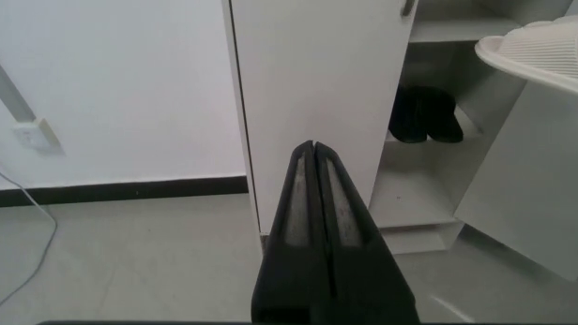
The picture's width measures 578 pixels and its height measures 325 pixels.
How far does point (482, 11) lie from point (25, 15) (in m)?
0.846

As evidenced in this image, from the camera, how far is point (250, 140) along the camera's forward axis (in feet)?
1.580

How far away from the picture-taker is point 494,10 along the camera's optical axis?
1.820 feet

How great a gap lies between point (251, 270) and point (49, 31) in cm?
66.1

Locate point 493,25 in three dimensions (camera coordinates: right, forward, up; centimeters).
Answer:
(32.5, 48.9, 21.8)

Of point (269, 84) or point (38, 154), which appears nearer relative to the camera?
point (269, 84)

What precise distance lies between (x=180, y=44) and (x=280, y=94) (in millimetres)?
326

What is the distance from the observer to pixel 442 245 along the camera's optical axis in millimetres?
779

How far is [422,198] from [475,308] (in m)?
0.268

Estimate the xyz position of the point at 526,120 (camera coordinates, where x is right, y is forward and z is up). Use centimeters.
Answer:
(38.6, 49.8, 6.9)

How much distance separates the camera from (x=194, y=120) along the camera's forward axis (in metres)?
0.756

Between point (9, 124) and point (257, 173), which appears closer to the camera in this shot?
point (257, 173)

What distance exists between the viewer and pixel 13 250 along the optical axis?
2.625 feet

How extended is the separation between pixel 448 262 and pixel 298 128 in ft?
1.857

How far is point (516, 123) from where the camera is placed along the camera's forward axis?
51.0 centimetres

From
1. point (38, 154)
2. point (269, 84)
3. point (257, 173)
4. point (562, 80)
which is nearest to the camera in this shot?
point (562, 80)

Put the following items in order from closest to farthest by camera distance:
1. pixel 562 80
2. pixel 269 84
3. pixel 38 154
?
pixel 562 80
pixel 269 84
pixel 38 154

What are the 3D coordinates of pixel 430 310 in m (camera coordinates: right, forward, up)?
(0.315, 0.682, -0.332)

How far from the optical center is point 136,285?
2.374ft

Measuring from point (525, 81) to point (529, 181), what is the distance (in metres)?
0.177

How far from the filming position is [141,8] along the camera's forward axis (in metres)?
0.588

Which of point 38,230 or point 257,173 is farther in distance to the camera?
point 38,230

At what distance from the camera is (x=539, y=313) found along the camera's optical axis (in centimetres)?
68.2
